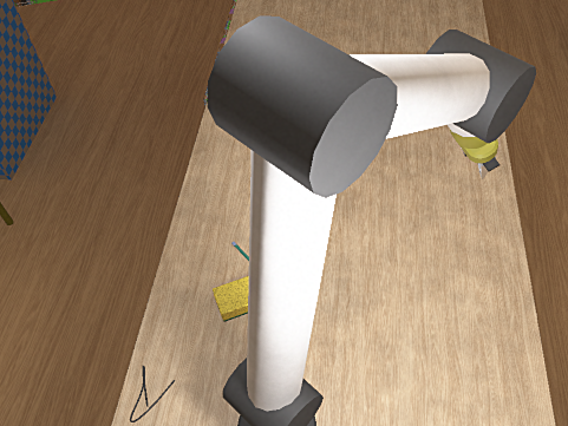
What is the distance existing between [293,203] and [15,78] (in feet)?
7.287

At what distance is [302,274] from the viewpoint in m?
0.571

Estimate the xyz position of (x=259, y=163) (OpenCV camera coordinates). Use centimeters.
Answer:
(-2.1, -4.3, 48.2)

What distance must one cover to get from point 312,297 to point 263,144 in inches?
9.51

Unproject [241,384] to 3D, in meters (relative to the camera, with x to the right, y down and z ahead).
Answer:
(-0.064, 0.258, 0.832)

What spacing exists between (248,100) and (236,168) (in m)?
0.988

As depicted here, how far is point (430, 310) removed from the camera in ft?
3.761

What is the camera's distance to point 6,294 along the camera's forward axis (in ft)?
6.590

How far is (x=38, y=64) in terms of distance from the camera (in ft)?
8.195

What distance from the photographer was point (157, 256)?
2089mm

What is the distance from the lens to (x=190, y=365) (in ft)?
3.579

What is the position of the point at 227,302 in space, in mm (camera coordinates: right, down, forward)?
(-116, 184, 1135)

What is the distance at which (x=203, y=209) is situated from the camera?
1.335 meters

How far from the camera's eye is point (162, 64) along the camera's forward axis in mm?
2808

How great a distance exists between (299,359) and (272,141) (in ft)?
1.233

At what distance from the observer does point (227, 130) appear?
1.570ft
